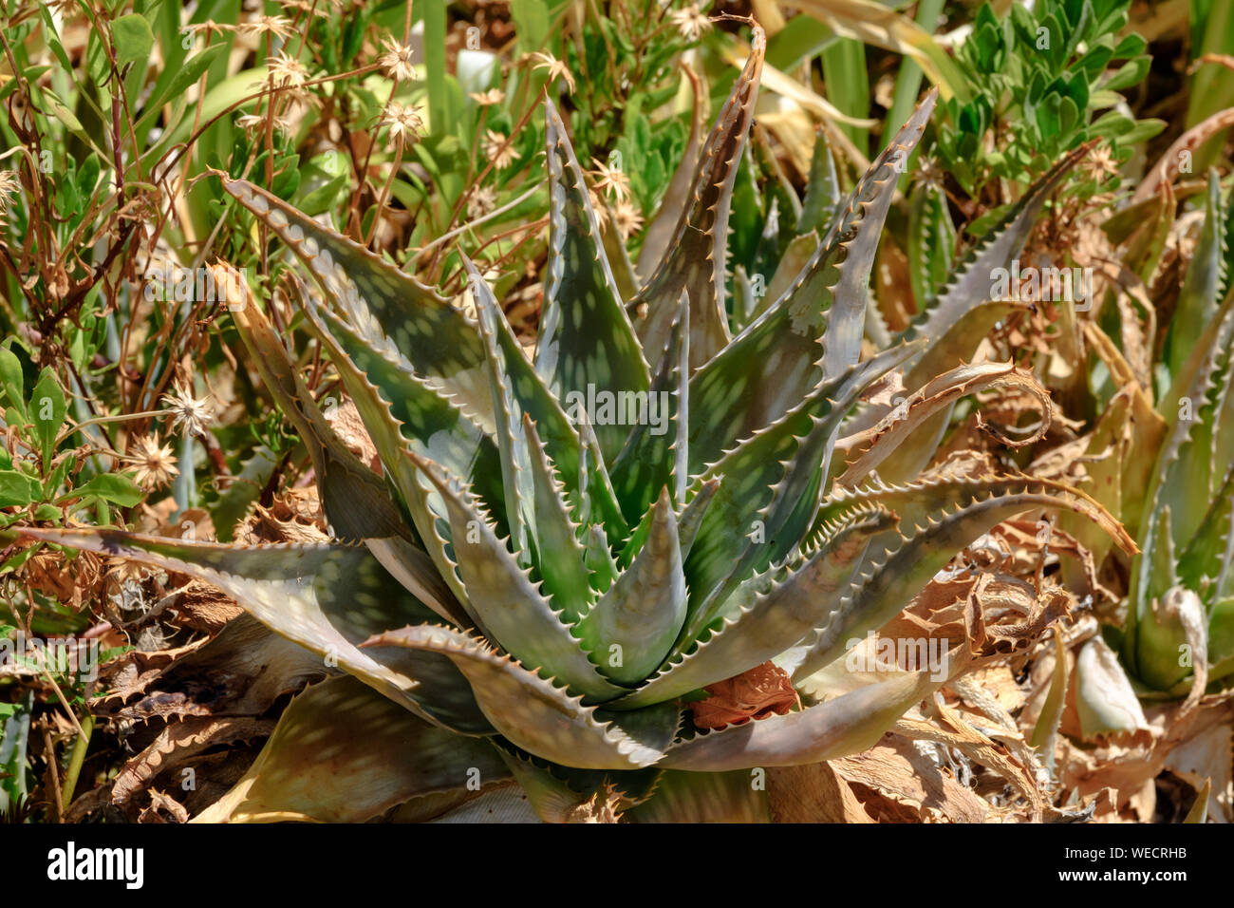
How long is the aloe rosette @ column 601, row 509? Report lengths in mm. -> 481mm
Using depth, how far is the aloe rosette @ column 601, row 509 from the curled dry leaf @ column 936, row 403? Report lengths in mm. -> 165mm
